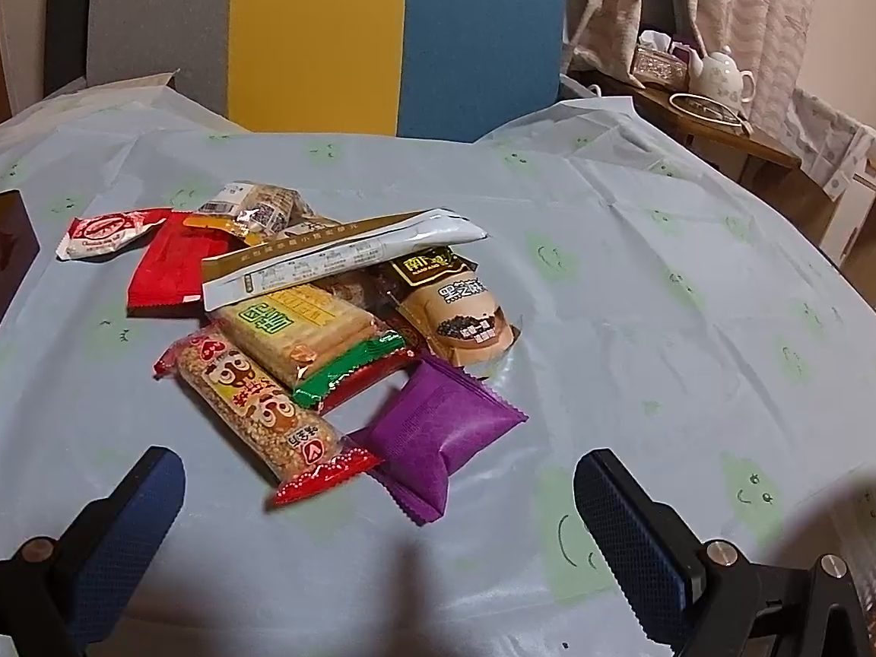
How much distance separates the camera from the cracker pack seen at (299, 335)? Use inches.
8.7 inches
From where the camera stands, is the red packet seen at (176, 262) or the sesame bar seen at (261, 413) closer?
the sesame bar
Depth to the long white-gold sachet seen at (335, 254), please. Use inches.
10.6 inches
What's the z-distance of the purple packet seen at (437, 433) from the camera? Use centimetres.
19.2 centimetres
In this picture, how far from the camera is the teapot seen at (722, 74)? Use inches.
32.4 inches
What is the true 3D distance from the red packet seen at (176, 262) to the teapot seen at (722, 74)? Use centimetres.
127.7 centimetres
